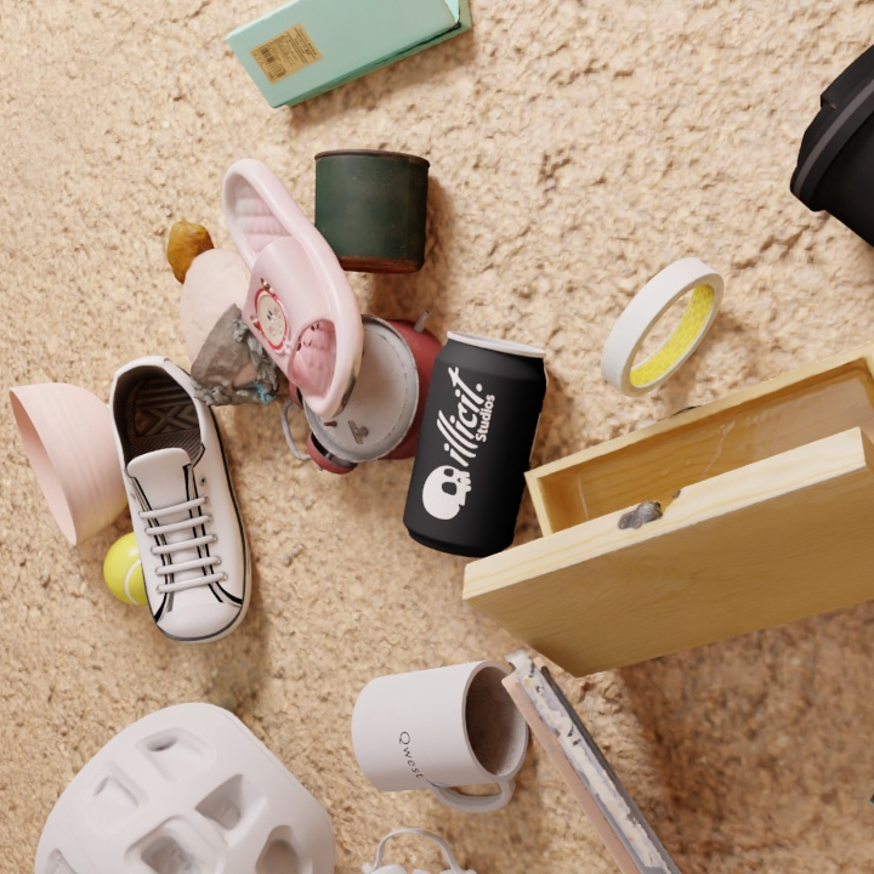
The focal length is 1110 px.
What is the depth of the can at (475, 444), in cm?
77.8
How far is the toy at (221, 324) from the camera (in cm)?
91.0
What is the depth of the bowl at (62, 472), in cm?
99.1
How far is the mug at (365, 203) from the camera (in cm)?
83.4
